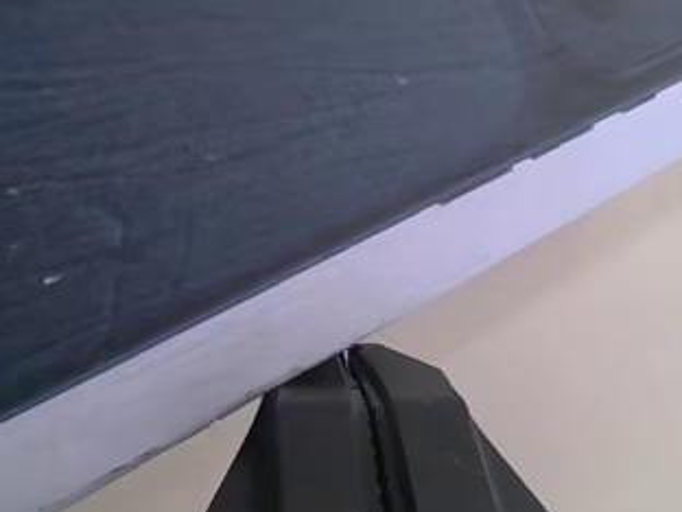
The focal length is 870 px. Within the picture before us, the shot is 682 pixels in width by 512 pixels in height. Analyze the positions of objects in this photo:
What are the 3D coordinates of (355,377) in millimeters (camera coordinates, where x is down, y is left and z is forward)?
(13, -1, 92)

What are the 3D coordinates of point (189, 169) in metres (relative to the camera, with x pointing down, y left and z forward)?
(-0.009, 0.015, 0.087)

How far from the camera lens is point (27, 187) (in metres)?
0.081

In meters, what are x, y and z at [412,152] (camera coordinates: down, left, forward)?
(-0.012, -0.008, 0.099)

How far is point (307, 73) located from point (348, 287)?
0.078 feet

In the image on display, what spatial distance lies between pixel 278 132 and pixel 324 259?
0.014 meters

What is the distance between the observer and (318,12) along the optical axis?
0.319ft

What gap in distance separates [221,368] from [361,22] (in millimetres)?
42

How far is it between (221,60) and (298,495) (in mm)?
47

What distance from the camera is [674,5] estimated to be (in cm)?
12.2

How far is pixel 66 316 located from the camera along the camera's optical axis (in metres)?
0.079

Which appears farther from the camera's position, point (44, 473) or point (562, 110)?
point (562, 110)

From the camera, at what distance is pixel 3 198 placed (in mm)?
79

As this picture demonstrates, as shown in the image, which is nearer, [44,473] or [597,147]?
[44,473]

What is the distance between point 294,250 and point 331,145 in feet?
0.041

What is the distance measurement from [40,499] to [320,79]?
5.3 centimetres

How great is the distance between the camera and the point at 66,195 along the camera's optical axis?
8.2cm

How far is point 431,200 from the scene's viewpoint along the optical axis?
10.0cm

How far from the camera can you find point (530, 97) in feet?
0.356

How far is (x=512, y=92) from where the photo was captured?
10.7 cm

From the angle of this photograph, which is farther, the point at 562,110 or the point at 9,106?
the point at 562,110
